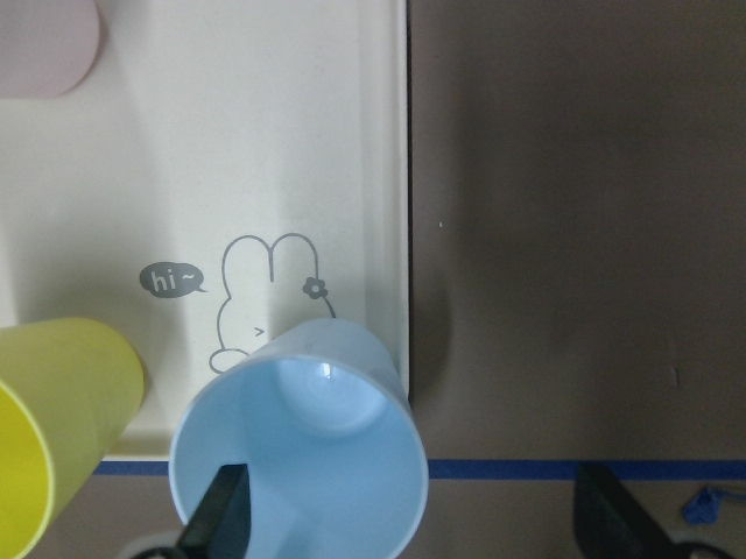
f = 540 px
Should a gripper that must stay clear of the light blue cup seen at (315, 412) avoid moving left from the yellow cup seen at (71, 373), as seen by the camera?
no
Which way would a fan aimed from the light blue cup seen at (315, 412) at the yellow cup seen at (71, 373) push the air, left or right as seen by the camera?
left
